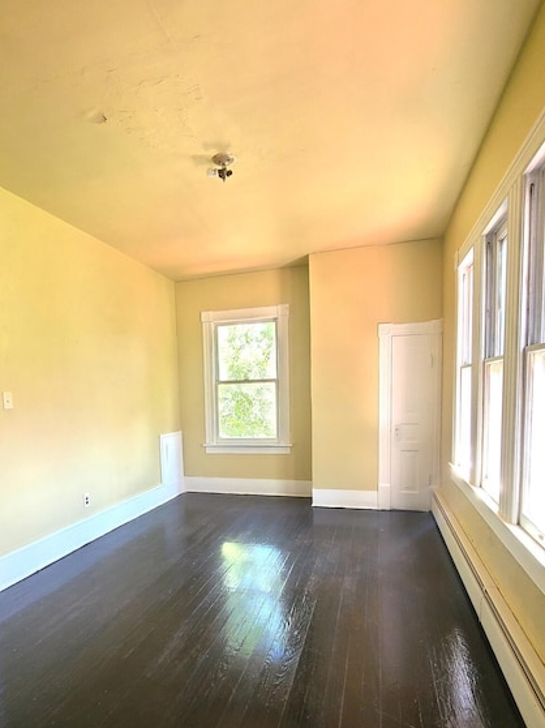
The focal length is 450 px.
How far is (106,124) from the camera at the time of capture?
251 centimetres

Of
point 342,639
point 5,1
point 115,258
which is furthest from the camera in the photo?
point 115,258

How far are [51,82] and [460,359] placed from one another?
315cm

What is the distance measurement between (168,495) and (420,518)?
2.85 m

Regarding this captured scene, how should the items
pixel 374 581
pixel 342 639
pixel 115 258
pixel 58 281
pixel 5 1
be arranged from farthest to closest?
1. pixel 115 258
2. pixel 58 281
3. pixel 374 581
4. pixel 342 639
5. pixel 5 1

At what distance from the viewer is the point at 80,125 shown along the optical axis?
2.50 m

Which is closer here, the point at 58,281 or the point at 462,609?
the point at 462,609

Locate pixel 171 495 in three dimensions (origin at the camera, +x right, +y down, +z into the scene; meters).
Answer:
(-1.27, 1.65, 5.36)

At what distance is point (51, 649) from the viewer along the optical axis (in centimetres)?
208

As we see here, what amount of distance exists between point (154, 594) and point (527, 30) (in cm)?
338

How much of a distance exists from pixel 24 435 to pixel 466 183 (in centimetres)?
366

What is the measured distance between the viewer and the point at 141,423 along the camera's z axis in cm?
481

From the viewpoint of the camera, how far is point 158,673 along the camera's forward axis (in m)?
1.89

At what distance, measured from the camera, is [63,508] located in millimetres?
3441

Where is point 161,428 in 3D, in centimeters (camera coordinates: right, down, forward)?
(-135, 80, 526)

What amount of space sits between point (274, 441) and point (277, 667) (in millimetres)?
3614

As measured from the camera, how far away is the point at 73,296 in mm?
3842

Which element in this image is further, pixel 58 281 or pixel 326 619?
pixel 58 281

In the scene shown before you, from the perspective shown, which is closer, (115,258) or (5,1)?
(5,1)

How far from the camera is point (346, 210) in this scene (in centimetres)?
400

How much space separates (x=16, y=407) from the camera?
3094 millimetres

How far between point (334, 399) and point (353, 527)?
1420 millimetres

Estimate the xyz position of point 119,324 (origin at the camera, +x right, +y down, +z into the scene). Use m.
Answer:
(-1.55, -0.36, 4.53)
